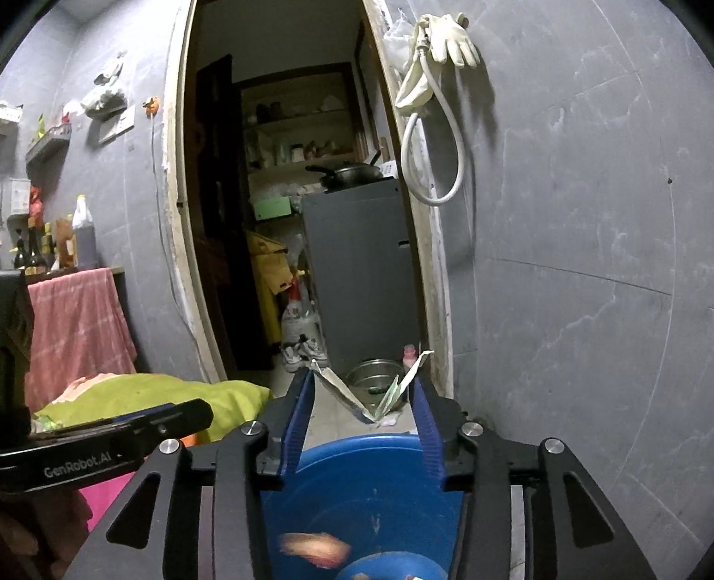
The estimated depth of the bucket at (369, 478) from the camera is 34 cm.
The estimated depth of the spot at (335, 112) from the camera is 184 cm.
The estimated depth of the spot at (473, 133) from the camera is 61 cm.
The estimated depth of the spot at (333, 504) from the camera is 33 cm.
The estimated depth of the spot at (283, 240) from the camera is 186 cm.
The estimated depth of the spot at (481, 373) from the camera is 82 cm.
